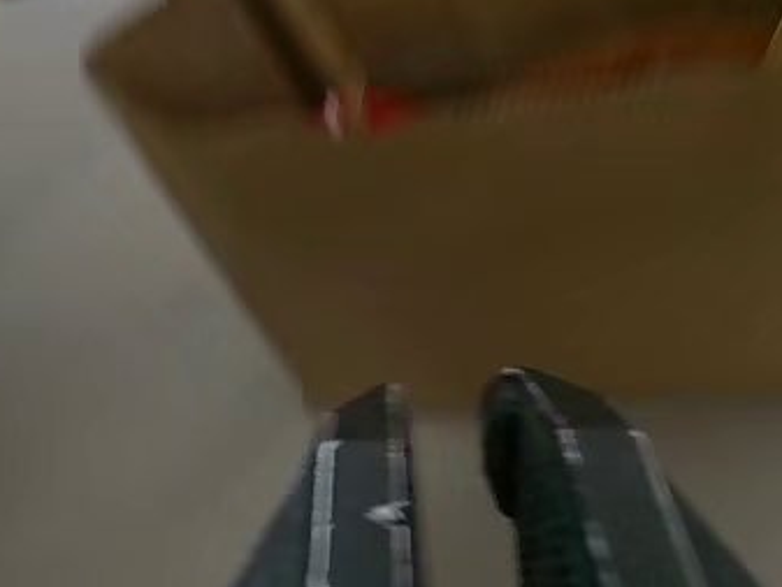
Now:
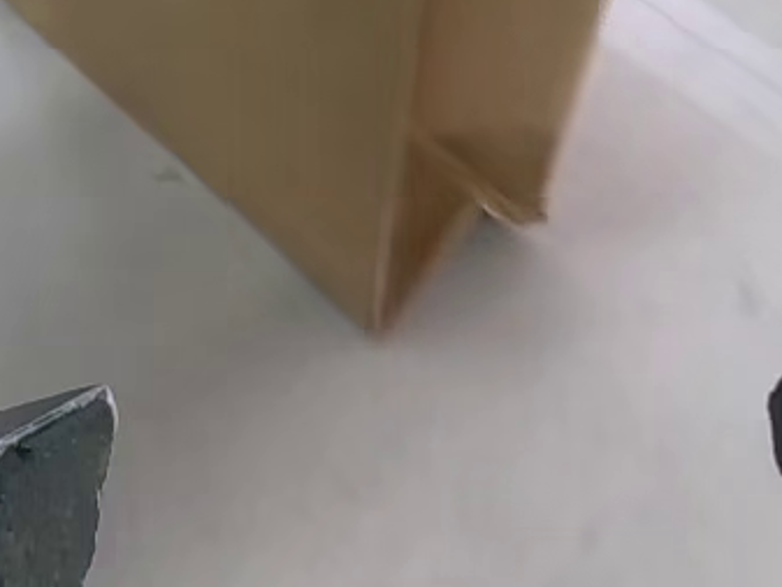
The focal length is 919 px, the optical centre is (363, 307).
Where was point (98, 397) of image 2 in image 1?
on the gripper
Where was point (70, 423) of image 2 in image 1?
on the gripper
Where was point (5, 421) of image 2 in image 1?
on the gripper
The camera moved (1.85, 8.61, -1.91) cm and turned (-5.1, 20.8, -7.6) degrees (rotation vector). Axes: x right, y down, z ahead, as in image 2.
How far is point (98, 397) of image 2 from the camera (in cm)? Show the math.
Match in image 1: it moves with the camera, so can't triangulate
Estimated depth ≈ 10.0 cm
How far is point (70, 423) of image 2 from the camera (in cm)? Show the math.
Match in image 1: it moves with the camera, so can't triangulate
Estimated depth ≈ 8.9 cm
